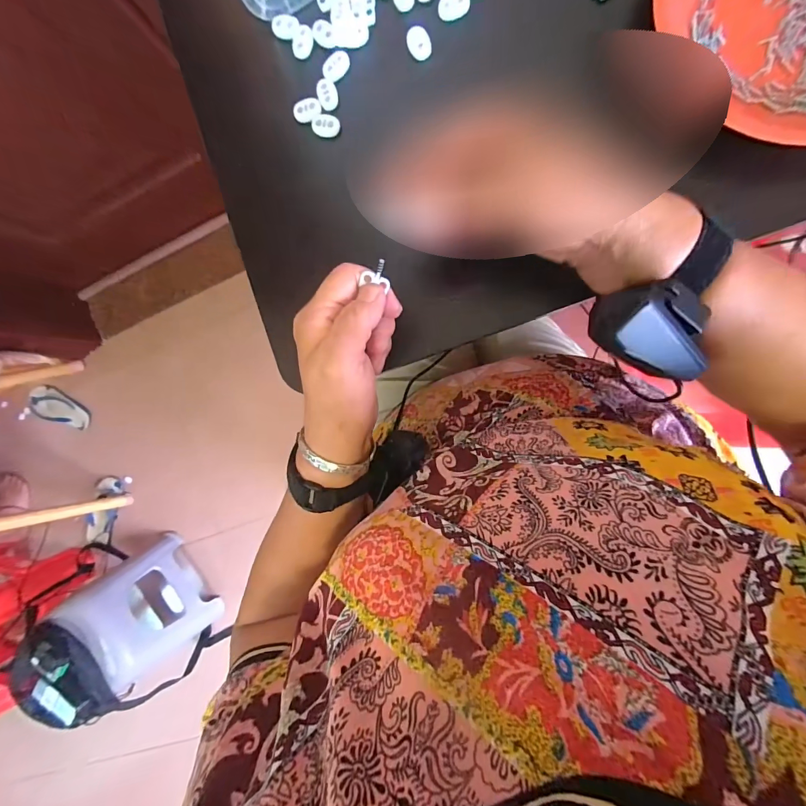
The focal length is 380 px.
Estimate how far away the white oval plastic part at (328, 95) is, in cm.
30.3
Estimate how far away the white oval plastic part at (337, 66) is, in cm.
30.0
